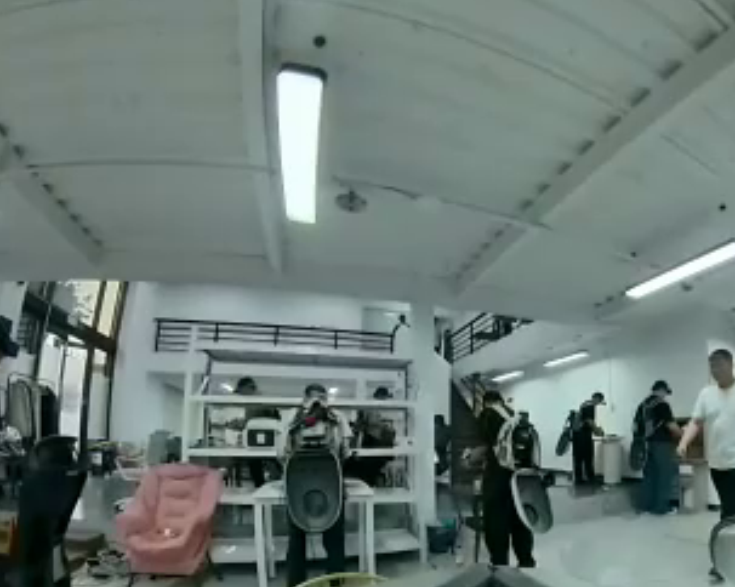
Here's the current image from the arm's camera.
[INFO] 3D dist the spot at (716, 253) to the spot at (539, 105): 173 cm
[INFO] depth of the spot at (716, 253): 194 cm
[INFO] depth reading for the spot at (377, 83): 190 cm
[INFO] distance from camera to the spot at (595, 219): 260 cm
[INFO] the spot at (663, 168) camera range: 191 cm
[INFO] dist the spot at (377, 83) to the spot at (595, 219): 193 cm
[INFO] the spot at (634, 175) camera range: 206 cm
